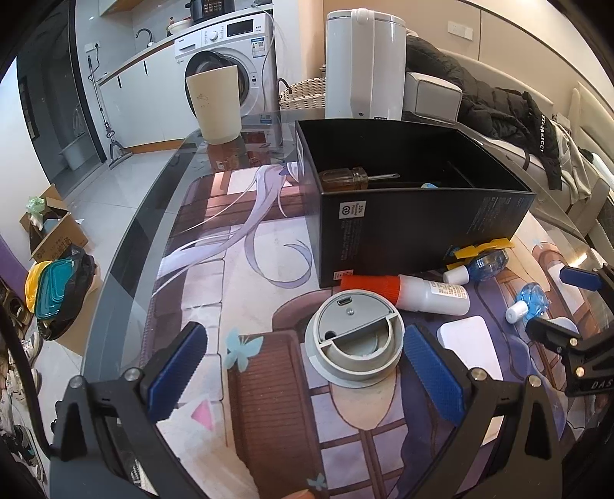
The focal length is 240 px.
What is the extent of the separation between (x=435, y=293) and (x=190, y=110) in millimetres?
1648

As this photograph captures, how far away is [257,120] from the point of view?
0.41 meters

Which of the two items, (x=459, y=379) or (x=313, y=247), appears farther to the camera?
(x=313, y=247)

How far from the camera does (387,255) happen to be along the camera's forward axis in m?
0.14

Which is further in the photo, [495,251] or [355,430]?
[495,251]

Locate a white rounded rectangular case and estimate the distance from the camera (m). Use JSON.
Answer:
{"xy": [470, 342], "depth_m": 0.113}

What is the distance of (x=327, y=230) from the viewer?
0.372ft

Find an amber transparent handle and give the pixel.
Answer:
(347, 179)

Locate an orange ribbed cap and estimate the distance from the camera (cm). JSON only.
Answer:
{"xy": [372, 287], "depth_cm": 13.2}

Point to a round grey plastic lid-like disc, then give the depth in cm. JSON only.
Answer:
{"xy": [355, 338], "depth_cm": 11.5}

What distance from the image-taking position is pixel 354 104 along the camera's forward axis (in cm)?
27.1

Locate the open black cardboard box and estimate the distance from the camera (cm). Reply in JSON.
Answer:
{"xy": [422, 227], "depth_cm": 12.1}

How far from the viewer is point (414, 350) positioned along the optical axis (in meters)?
0.10

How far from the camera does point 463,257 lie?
0.455ft

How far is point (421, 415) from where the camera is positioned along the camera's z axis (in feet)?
0.31

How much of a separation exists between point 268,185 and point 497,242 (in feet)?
0.73

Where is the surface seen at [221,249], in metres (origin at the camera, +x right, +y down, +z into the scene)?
(-0.067, -0.005, 0.179)

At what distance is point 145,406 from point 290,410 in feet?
0.25

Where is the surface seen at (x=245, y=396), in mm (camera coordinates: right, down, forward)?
(-32, 76, 108)

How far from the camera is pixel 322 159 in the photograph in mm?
199

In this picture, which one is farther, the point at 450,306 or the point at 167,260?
the point at 167,260

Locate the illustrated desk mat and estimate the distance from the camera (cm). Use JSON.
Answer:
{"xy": [238, 246], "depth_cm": 18.1}

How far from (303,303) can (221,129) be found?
0.32 meters
